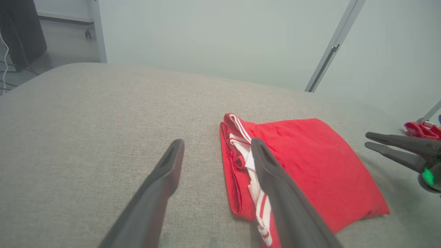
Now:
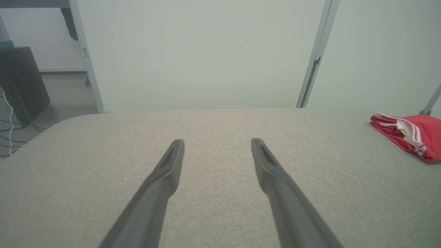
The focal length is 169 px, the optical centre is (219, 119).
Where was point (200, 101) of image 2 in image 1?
[209, 70]
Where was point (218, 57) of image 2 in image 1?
[236, 25]
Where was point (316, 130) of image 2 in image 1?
[326, 113]
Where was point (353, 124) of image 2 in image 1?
[361, 115]
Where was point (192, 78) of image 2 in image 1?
[205, 44]
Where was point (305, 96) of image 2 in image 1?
[314, 83]
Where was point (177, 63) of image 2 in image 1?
[191, 24]
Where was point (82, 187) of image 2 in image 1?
[93, 128]
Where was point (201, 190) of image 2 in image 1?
[215, 149]
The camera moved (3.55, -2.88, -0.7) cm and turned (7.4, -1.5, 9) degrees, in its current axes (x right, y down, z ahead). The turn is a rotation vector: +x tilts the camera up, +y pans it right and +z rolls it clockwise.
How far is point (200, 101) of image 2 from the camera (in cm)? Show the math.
Same point in image 1: (209, 70)
Lens distortion: small
Without the rotation = (209, 70) rotated by (-7.4, 1.5, -9) degrees = (208, 95)
Disparity in x = 208 - 200 = 8 px, too small to triangulate
Estimated depth: about 78.8 cm
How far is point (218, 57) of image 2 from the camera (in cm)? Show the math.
Same point in image 1: (236, 25)
Lens distortion: small
Without the rotation = (236, 25) rotated by (-7.4, 1.5, -9) degrees = (227, 50)
Disparity in x = 227 - 218 = 9 px, too small to triangulate
Estimated depth: about 70.4 cm
